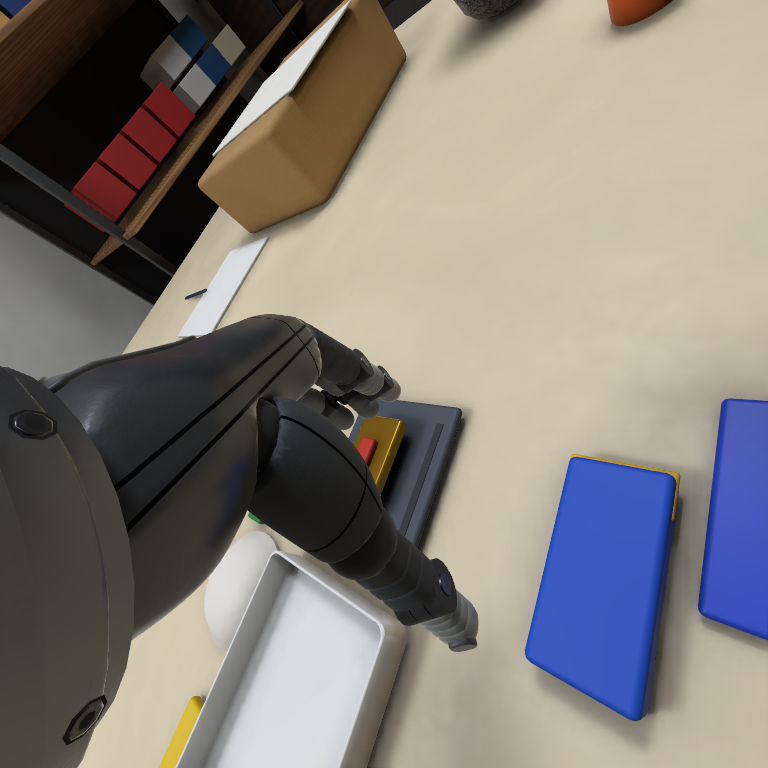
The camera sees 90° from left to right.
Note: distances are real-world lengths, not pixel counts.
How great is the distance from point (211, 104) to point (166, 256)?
1.005 meters

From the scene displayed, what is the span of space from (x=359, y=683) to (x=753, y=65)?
0.649m

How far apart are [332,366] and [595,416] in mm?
243

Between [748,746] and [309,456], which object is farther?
[748,746]

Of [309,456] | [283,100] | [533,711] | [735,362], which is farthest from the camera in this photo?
[283,100]

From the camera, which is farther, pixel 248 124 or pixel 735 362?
pixel 248 124

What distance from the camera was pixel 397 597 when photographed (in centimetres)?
9.9

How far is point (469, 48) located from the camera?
788mm

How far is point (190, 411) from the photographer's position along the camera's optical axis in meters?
0.061

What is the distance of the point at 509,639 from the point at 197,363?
285mm

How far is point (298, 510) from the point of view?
77 millimetres

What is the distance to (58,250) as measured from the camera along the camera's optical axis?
7.742ft

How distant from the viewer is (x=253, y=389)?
76mm

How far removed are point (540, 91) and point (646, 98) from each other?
0.600 feet

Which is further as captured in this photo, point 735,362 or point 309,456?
point 735,362

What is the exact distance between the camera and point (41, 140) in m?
2.073

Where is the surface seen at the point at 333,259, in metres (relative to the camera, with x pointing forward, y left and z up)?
(0.702, 0.093, 0.228)

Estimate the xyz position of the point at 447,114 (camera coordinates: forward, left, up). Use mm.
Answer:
(703, -117, 495)

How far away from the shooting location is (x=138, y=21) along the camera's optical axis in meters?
2.350

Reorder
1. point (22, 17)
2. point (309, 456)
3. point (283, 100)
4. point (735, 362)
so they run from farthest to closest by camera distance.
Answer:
1. point (22, 17)
2. point (283, 100)
3. point (735, 362)
4. point (309, 456)

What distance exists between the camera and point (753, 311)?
0.264m

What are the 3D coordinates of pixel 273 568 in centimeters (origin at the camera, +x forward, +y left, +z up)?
(38.6, 11.2, -18.6)

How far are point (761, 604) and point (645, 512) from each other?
0.196 feet
